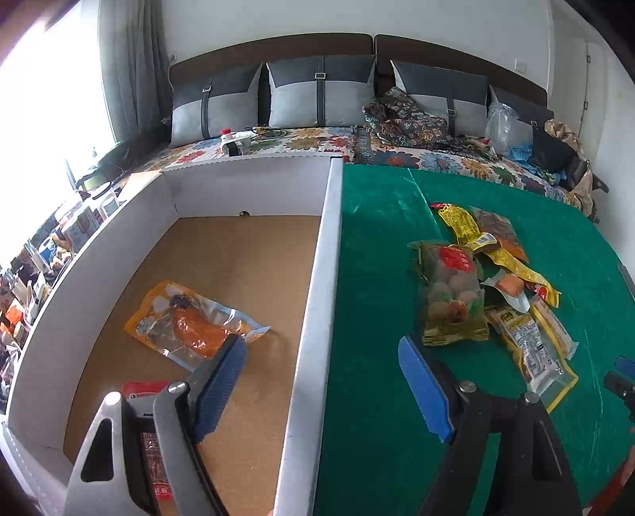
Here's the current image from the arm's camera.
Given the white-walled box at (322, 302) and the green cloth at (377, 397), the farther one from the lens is the green cloth.
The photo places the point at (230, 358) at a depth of 9.5 centimeters.
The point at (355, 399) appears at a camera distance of 18.5 centimeters.
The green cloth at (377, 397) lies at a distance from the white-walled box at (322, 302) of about 11.3 centimeters.
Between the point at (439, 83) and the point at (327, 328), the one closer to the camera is the point at (327, 328).
